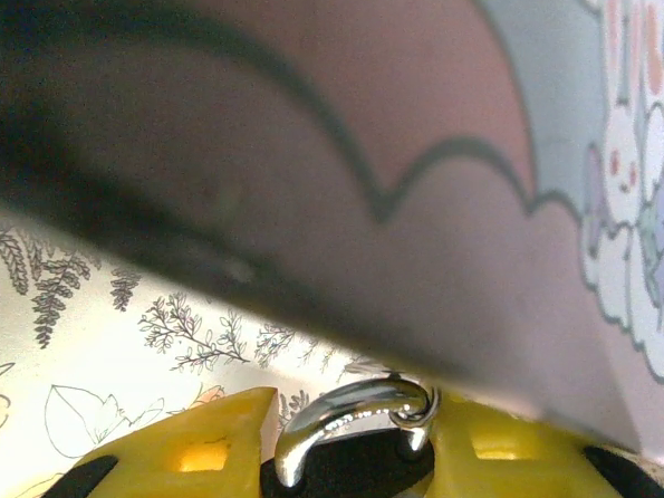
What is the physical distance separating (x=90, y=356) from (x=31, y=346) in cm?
1.6

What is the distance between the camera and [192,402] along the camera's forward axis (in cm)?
14.7

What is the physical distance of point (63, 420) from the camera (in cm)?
10.6

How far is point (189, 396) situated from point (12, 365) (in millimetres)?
61

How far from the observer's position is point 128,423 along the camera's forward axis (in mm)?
125

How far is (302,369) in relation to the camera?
21.2 cm

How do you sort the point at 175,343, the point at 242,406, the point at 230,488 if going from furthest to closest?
the point at 175,343 > the point at 242,406 > the point at 230,488

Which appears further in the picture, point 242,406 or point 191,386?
point 191,386

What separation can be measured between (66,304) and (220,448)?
0.175 feet

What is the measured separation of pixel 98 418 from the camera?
0.377 ft

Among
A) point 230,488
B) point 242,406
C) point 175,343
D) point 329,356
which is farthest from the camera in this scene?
point 329,356

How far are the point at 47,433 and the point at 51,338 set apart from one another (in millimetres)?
24

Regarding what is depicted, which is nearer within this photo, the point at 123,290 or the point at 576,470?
the point at 576,470

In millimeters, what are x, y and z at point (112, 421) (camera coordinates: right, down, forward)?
(-60, 47, 119)

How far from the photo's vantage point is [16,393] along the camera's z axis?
0.095m

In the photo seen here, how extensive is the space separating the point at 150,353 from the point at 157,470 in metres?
0.068

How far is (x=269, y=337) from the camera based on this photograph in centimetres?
17.8

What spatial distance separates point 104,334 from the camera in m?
0.110

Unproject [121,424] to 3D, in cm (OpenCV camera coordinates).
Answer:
(-5.9, 4.9, 12.2)

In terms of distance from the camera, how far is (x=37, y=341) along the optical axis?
0.314ft

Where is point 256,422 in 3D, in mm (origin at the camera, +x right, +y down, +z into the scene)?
(-13, 29, 73)

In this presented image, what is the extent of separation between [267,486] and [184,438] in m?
0.017

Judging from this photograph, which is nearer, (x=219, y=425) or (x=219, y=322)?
(x=219, y=425)
